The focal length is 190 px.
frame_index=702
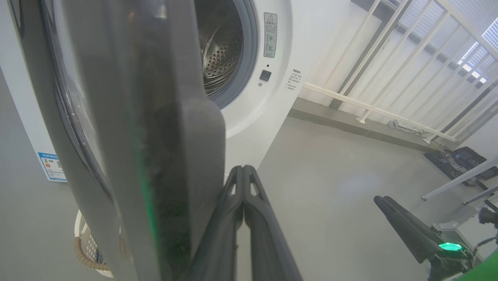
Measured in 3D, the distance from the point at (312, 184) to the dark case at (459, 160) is 6.7 ft.
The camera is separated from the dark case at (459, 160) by 6.0 ft.
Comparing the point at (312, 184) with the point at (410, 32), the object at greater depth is the point at (410, 32).
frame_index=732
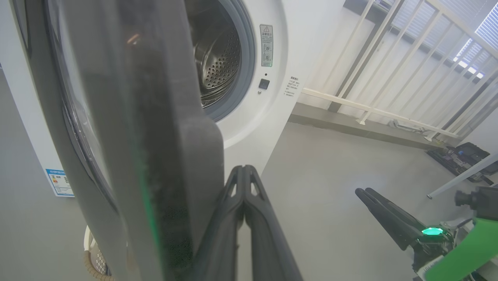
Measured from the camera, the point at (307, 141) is 4.3 ft away.
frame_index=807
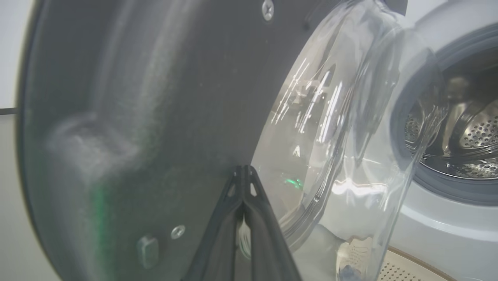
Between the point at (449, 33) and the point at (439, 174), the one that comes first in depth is the point at (449, 33).
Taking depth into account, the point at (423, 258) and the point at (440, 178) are 0.7 ft apart.
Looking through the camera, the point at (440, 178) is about 1.2 ft away.
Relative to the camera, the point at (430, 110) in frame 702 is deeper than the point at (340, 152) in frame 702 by 1.3 ft.
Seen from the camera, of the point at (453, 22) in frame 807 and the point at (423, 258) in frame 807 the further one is the point at (423, 258) in frame 807.
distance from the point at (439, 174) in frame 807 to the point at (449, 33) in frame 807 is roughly 0.9 ft
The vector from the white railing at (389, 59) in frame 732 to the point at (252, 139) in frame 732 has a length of 4.5 ft.
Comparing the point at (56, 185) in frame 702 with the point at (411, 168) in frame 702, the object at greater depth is the point at (411, 168) in frame 702.
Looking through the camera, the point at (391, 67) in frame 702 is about 4.3 ft away.
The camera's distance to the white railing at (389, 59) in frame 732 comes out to 4.3 ft.
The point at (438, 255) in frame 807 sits 1.4 ft from the camera.
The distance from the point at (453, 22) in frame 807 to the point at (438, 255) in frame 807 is 1.6 ft.
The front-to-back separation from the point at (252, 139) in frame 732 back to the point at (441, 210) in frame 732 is 2.0 ft.
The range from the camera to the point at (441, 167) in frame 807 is 1.2 ft.
